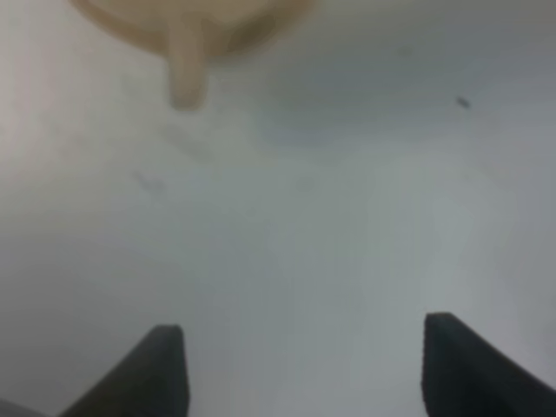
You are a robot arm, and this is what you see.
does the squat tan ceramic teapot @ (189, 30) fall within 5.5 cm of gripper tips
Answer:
no
